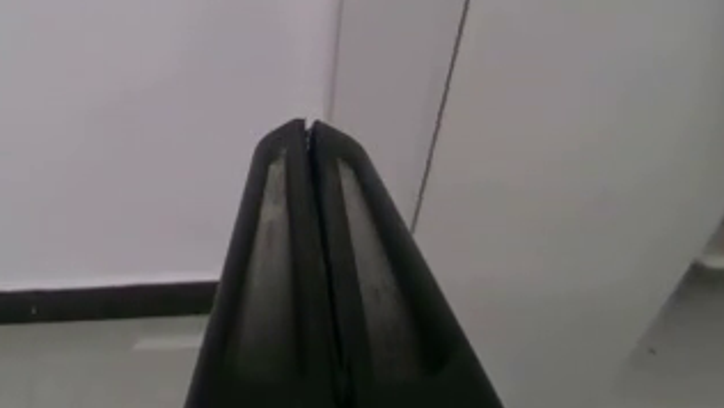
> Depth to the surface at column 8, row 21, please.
Estimated at 67.0 centimetres.
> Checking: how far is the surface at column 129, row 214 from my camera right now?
It's about 88.1 centimetres away.
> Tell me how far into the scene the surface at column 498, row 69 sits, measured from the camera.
43.6 centimetres, roughly.
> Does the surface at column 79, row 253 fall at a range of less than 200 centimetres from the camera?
Yes
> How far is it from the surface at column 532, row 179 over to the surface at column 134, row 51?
I'd say 41.2 centimetres.
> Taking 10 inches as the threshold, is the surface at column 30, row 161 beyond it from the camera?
Yes
